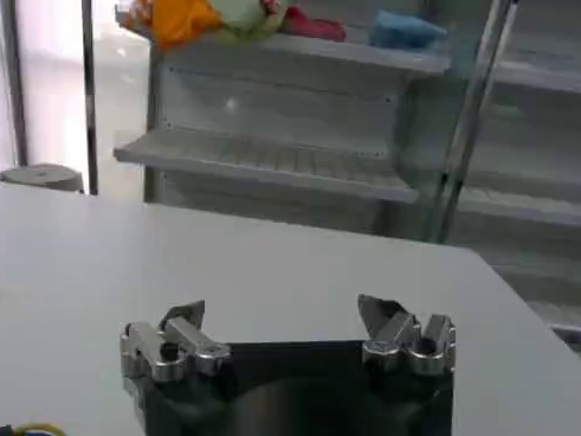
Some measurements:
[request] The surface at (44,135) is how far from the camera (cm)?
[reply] 169.8 cm.
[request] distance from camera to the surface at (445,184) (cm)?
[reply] About 102.9 cm from the camera.
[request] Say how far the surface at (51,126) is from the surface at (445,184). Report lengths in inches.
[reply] It comes to 63.9 in.
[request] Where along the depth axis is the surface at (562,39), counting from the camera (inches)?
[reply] Roughly 52.6 in.
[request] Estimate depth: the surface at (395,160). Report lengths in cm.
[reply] Close to 144.2 cm.
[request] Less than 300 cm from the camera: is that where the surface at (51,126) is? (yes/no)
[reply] yes
